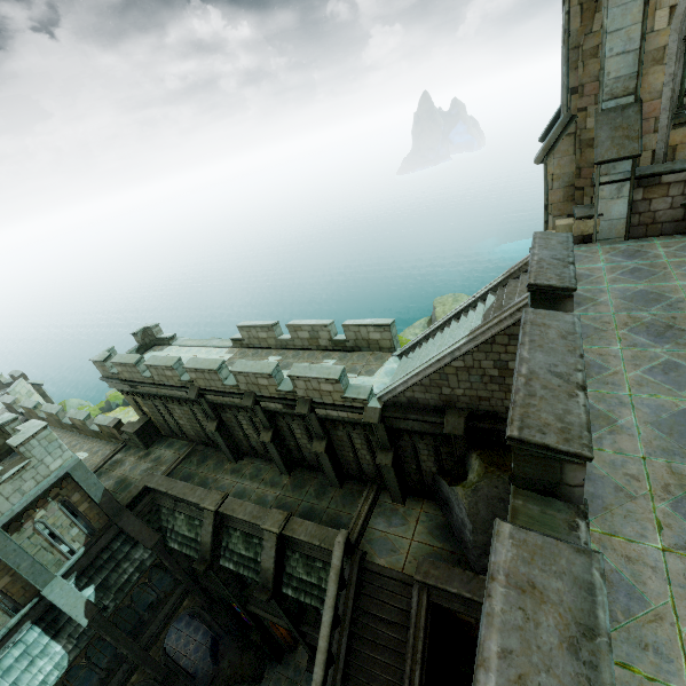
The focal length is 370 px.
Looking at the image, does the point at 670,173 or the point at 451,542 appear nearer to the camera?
the point at 670,173

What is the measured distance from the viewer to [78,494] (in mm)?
16252

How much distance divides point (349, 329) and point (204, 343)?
10.3 m

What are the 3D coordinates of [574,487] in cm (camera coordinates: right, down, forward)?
(219, 136, 348)

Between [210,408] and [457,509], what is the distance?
11829mm

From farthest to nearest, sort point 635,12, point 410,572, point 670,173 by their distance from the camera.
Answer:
point 410,572 > point 670,173 > point 635,12

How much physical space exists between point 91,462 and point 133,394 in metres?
5.90

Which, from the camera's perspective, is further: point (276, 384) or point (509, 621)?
point (276, 384)

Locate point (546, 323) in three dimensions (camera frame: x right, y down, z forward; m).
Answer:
(2.63, -0.25, 4.70)

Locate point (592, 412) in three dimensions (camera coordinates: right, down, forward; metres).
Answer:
(3.69, 1.03, 5.41)

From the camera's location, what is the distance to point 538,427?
3.38 metres

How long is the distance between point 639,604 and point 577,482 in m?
1.31

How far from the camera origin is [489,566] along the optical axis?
8.30ft

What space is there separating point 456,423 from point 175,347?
17.7 metres

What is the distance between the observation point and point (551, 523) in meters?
3.48

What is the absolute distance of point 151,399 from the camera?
2078 cm

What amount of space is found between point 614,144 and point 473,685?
11.0 metres

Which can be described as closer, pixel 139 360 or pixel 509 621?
pixel 509 621

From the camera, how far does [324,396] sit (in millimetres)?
13573

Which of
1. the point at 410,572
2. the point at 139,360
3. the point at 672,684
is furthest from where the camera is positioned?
the point at 139,360

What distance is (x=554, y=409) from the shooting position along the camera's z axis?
3.53m

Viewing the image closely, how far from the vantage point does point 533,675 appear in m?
2.04

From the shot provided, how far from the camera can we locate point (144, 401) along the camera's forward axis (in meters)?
21.4
